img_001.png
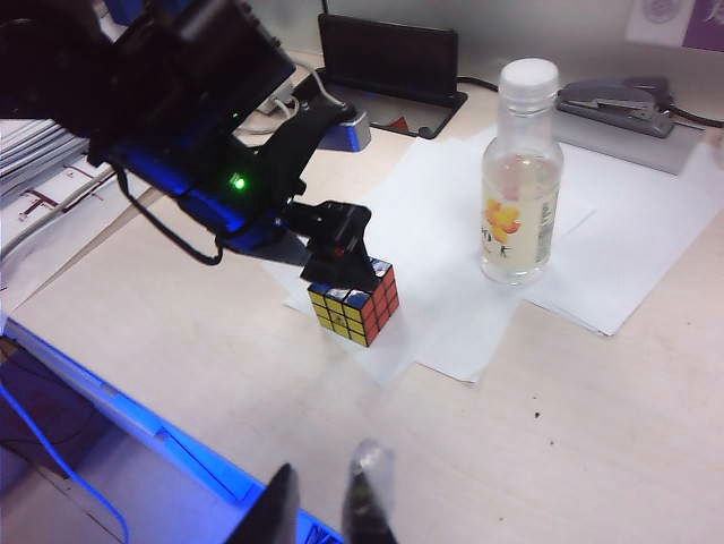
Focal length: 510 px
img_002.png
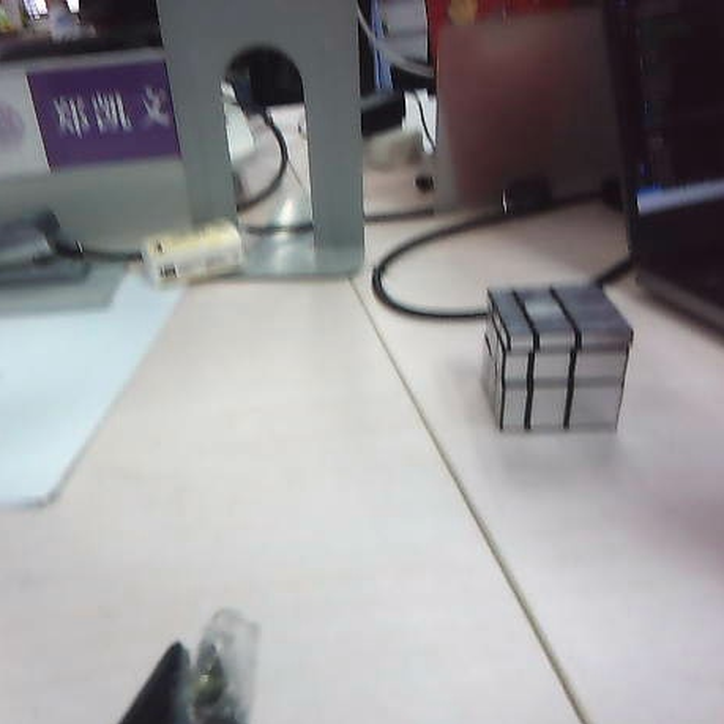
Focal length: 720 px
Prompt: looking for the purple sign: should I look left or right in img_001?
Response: right

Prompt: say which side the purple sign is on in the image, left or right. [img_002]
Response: left

